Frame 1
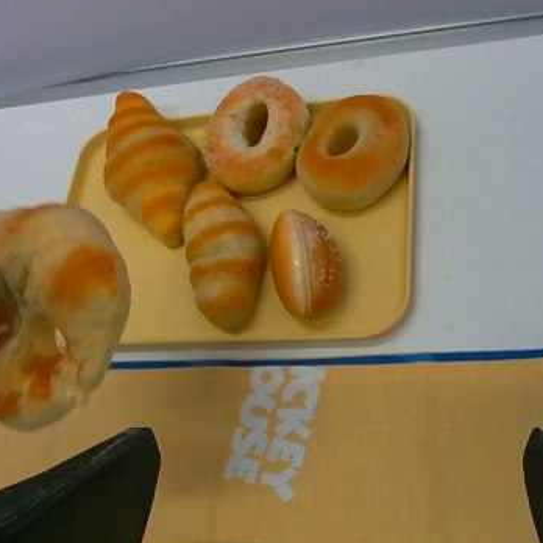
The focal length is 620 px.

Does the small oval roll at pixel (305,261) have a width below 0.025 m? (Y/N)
N

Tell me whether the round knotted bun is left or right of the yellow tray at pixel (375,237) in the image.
left

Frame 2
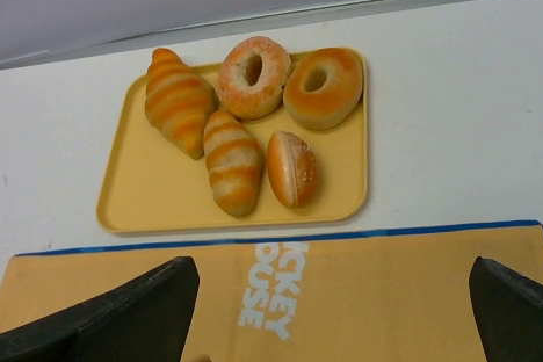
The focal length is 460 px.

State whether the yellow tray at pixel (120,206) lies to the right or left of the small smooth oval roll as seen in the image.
left

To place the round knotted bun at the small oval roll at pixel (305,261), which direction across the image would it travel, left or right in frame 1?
right

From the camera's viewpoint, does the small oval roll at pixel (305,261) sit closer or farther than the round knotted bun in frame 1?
farther

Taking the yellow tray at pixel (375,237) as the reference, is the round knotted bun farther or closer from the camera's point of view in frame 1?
closer

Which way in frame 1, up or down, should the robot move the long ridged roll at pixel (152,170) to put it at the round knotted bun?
down

